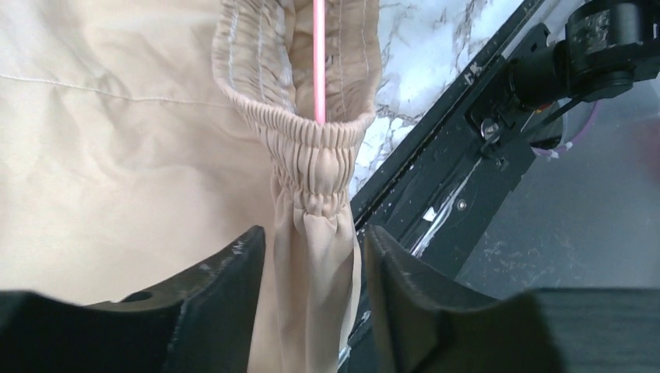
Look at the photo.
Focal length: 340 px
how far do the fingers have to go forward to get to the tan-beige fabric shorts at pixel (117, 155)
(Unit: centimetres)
9.8
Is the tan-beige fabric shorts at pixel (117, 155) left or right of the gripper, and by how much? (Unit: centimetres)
left 15.1
